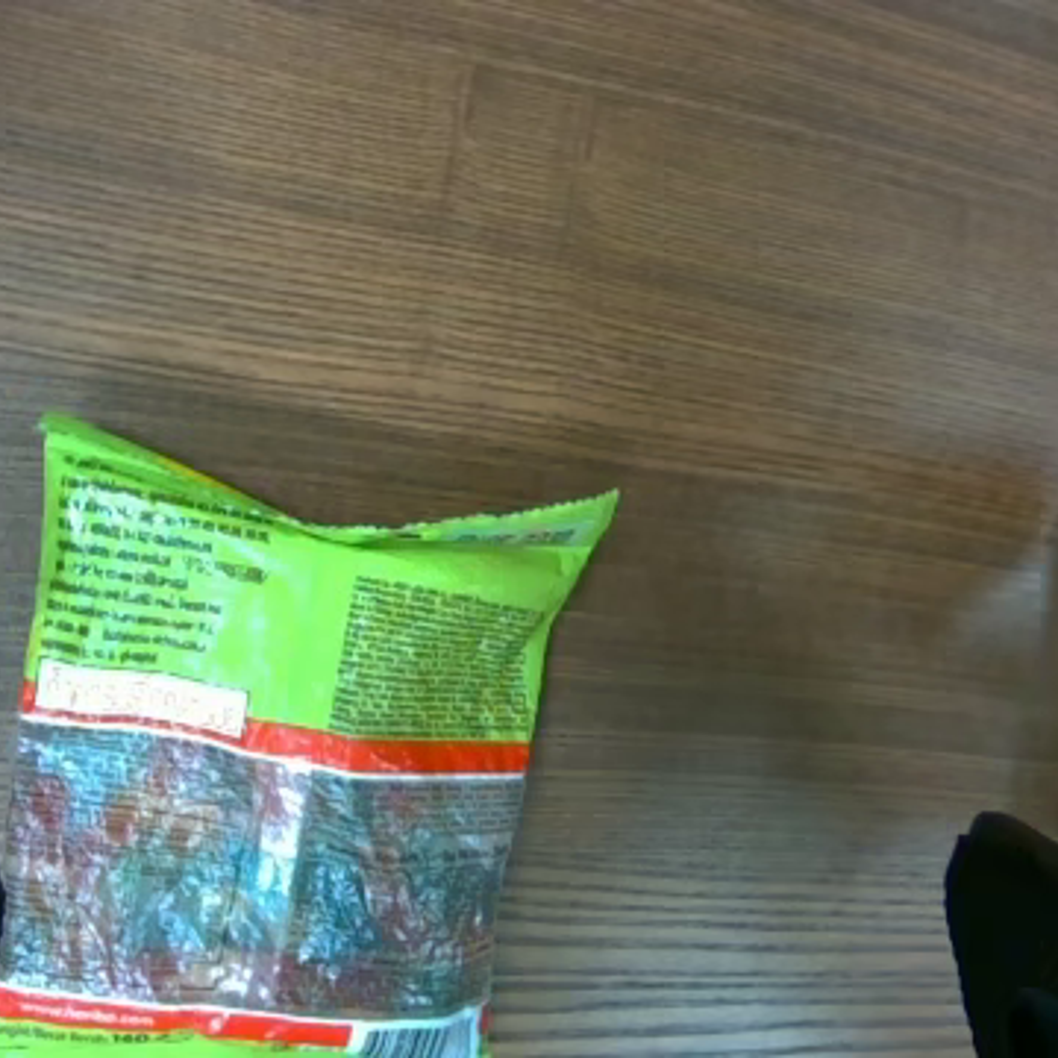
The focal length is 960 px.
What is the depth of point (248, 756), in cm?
23.1
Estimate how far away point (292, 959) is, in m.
0.237
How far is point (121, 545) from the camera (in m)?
0.221
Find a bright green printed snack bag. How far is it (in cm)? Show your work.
Position in the image: (283, 665)
Edges: (22, 735), (517, 804)
Apparent size = √((517 − 22)² + (804 − 735)²) = 500 px
Real size ≈ 12.5 cm
Depth = focal length × real size / apparent size = 960 × 12.5 / 500 = 24.0 cm
